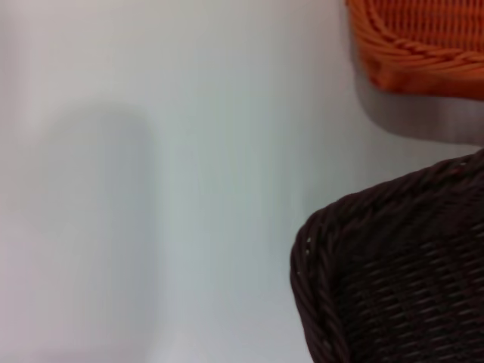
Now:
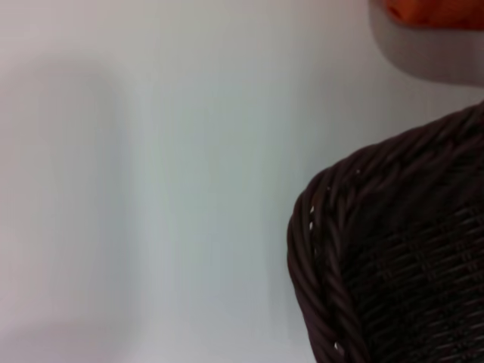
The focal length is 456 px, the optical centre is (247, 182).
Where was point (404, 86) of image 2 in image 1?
[382, 140]
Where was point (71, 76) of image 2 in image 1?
[111, 123]
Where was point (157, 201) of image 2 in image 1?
[178, 228]
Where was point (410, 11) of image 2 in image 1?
[387, 83]
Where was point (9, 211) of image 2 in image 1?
[56, 233]
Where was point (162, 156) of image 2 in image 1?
[184, 192]
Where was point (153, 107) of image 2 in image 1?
[177, 150]
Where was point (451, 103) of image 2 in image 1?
[419, 155]
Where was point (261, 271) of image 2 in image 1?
[262, 289]
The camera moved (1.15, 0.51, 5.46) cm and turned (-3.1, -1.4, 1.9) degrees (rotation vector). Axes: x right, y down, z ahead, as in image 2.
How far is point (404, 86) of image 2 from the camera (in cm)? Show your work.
Match in image 1: (382, 140)
Lens distortion: small
With the camera's turn undone = (382, 140) rotated by (3.1, 1.4, -1.9) degrees = (393, 110)
Shift in y = 110 - 86 = 24 px
Pixels from centre = 110 - 182 = -72 px
Depth = (focal length · move down - pixels from centre · move ahead) / shift = (456 · 0.51 - (-72) · 5.46) / 24 = (232.56 - (-393.12)) / 24 = 625.68 / 24 = 26.1 cm
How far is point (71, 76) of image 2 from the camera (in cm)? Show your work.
Match in image 1: (111, 123)
Lens distortion: small
With the camera's turn undone = (111, 123) rotated by (3.1, 1.4, -1.9) degrees = (120, 103)
Shift in x = 120 - 71 = 49 px
Pixels from centre = 120 - 247 = -127 px
Depth = (focal length · move right - pixels from centre · move ahead) / shift = (456 · 1.15 - (-127) · 5.46) / 49 = (524.4 - (-693.42)) / 49 = 1217.82 / 49 = 24.9 cm
